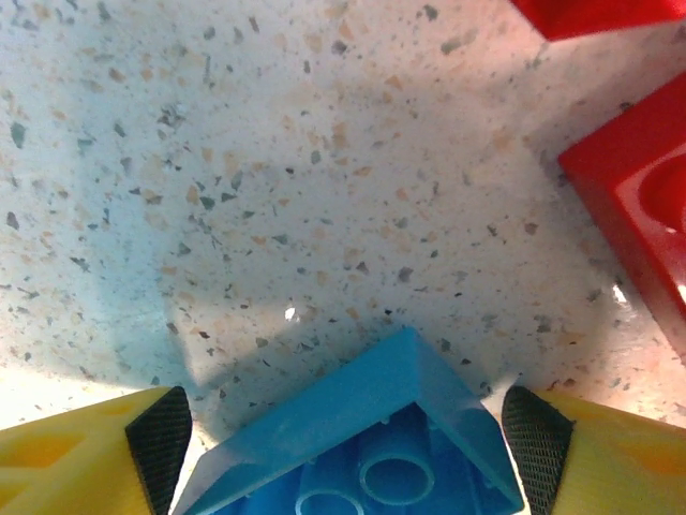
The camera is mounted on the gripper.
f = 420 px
If you number the objects in this photo along a horizontal line so that the light blue lego at (389, 437) gets a smaller number than the red lego at (627, 168), do you start counting from the right or left?
left
Starting at the red lego at (627, 168) and applying the offset to the light blue lego at (389, 437) twice, on which side of the light blue lego at (389, 437) do you land, right or left?
left
If the picture were mirrored top-to-bottom, would the light blue lego at (389, 437) then sit nearer the bottom edge than the red lego at (627, 168)?
no
